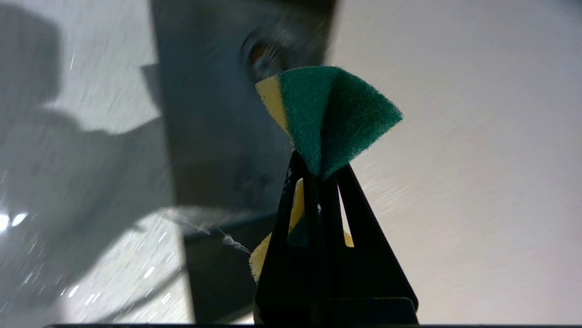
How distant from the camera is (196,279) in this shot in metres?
0.248

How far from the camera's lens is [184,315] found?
0.794ft

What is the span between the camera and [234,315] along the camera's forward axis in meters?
0.269

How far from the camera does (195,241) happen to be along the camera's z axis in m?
0.248
